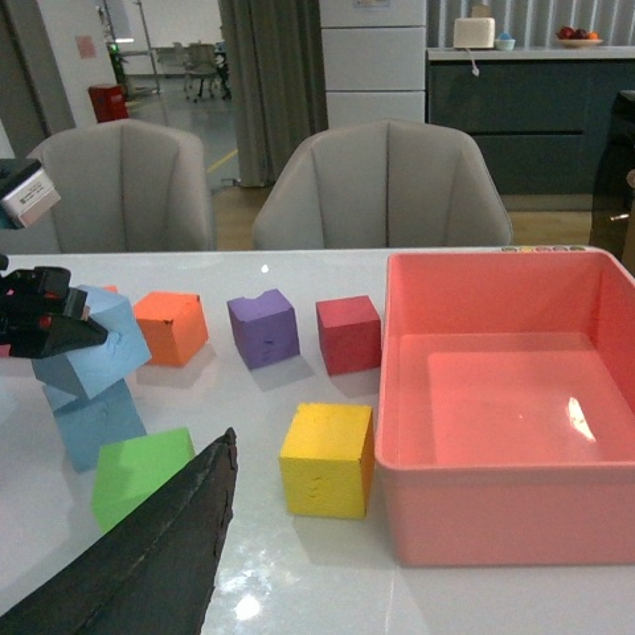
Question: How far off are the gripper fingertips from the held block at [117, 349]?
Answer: 40.1 centimeters

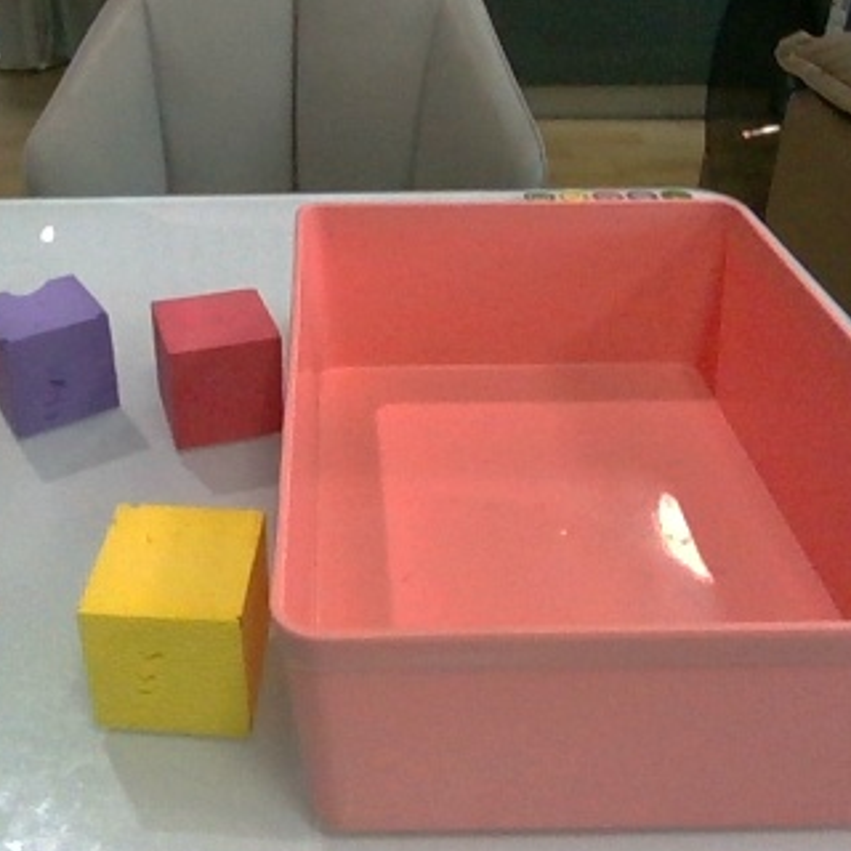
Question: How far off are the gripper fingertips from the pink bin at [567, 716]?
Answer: 25.9 centimeters

